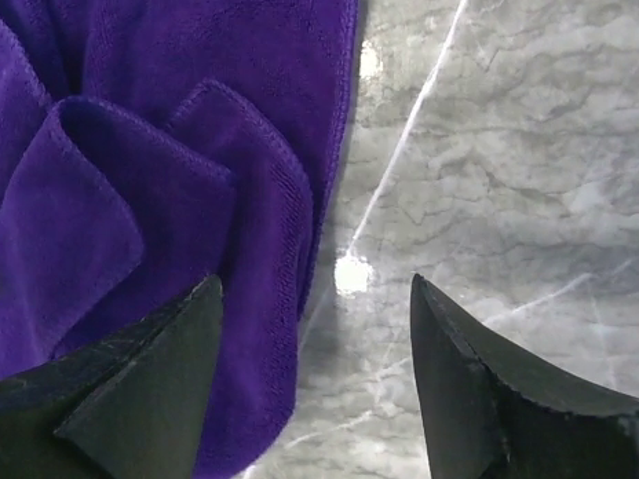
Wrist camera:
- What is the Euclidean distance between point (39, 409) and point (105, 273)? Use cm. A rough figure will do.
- About 14 centimetres, straight-line.
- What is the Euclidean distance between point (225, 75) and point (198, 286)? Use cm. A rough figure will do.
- About 11 centimetres, straight-line.
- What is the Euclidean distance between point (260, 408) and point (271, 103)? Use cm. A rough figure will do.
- About 12 centimetres, straight-line.
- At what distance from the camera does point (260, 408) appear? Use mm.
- It's roughly 208 millimetres from the lens.
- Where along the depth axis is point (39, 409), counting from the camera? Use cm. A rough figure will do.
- Close to 6 centimetres.
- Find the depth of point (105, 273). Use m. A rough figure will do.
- 0.20 metres.
